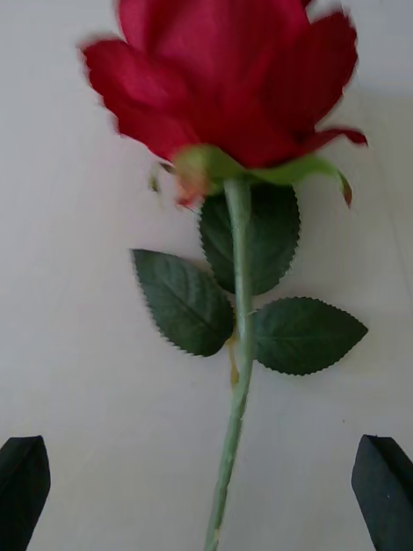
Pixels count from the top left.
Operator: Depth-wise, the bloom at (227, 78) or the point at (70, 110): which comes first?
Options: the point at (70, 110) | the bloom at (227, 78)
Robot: the bloom at (227, 78)
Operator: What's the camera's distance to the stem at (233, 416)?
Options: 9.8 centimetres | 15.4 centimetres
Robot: 15.4 centimetres
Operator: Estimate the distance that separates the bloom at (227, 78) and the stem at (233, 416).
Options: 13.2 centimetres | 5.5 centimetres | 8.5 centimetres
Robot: 13.2 centimetres
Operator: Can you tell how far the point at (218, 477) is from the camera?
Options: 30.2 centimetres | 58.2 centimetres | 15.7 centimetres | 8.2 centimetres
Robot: 15.7 centimetres
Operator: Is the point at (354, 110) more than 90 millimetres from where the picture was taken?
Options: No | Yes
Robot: Yes
